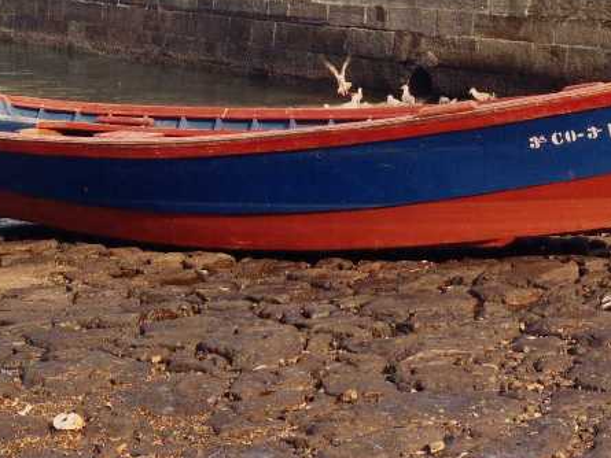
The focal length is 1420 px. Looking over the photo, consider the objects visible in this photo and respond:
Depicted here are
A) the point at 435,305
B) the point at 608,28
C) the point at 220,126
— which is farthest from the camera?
the point at 608,28

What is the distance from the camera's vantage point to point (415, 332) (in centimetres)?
786

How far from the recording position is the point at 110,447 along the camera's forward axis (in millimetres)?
6325

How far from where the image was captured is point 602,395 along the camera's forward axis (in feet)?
22.3

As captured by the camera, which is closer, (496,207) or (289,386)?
(289,386)

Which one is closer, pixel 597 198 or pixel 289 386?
pixel 289 386

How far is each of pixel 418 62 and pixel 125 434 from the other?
14.7 metres

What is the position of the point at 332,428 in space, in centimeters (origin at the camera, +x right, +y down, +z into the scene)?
(12, 90, 647)

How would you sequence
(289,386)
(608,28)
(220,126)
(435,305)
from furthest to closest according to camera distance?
1. (608,28)
2. (220,126)
3. (435,305)
4. (289,386)

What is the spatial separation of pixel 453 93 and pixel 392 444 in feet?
46.0

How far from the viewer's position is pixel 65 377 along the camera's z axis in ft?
23.8

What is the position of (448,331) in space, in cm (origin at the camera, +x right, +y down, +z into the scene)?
(79, 56, 786)

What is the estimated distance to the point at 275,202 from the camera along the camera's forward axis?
31.3ft

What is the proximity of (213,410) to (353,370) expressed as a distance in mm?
838

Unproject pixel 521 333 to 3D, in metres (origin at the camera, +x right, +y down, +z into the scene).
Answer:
(1.17, 0.57, 7.79)

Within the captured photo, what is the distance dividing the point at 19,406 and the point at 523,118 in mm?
3596

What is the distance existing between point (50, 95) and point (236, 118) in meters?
13.6

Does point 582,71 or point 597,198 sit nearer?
point 597,198

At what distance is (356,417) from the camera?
6587 millimetres

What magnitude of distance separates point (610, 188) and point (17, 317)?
3.73m

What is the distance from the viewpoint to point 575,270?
9.01 metres

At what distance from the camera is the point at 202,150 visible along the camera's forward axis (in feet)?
31.2

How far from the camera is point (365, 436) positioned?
6362 millimetres
